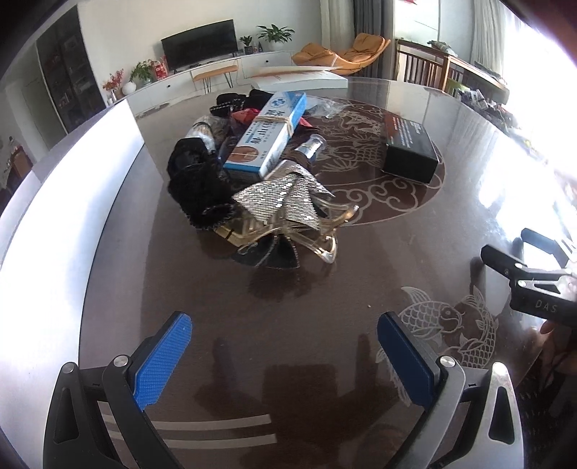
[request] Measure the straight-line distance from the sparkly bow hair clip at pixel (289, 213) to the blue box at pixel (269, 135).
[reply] 13.7 cm
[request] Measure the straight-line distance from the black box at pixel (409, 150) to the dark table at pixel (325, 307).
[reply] 17.1 cm
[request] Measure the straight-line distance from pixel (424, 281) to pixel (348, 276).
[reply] 6.1 cm
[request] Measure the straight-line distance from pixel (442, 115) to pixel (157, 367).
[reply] 59.1 cm
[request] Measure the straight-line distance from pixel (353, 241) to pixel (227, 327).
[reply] 11.1 cm
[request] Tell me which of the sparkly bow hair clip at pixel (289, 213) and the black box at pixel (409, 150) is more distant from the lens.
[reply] The black box
